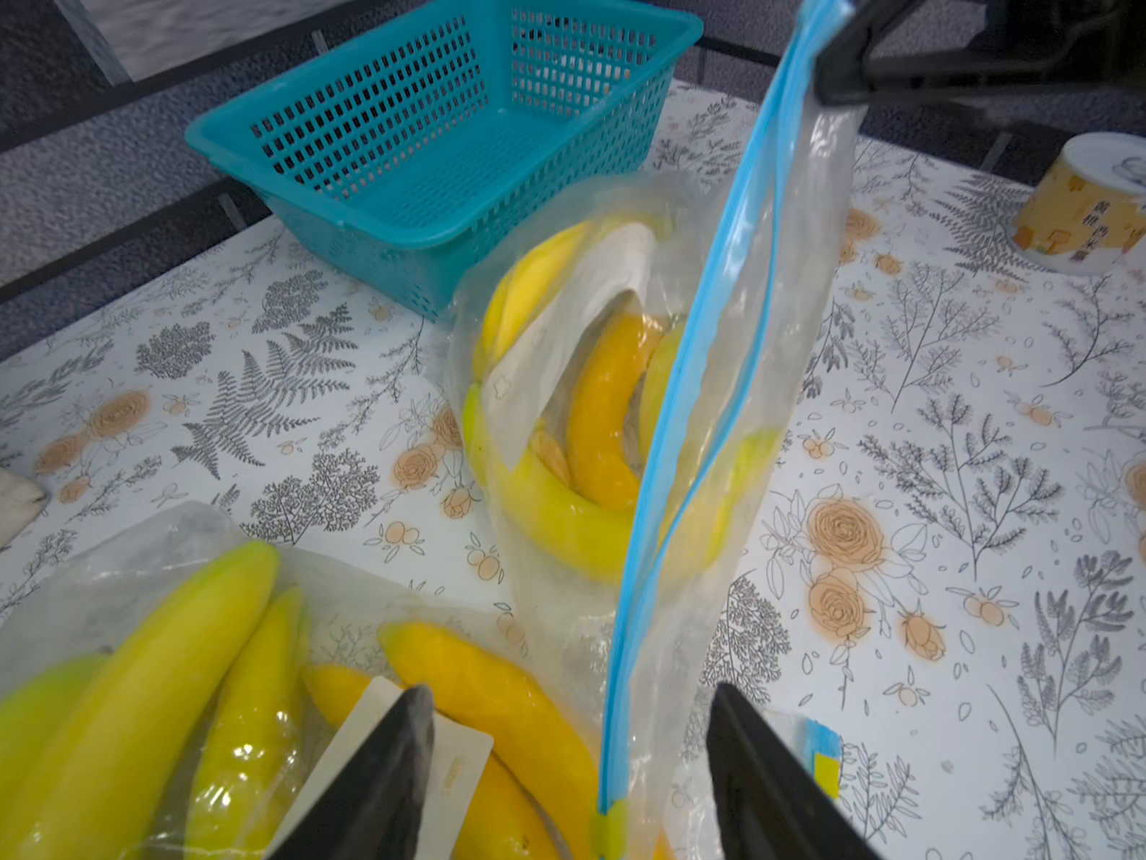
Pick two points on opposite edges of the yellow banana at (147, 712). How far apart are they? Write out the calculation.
Physical size ≈ 3.6 cm
Edges: (90, 683), (190, 734)
Size in pixels = √((190 - 90)² + (734 - 683)²) = 112 px
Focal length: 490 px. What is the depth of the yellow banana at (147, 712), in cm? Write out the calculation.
Depth = focal length · physical size / size in pixels = 490 · 3.6 / 112 = 15.8 cm
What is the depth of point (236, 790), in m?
0.164
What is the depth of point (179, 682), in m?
0.173
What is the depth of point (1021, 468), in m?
0.286
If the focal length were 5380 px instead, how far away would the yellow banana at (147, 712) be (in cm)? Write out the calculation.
Depth = focal length · physical size / size in pixels = 5380 · 3.6 / 112 = 172.9 cm
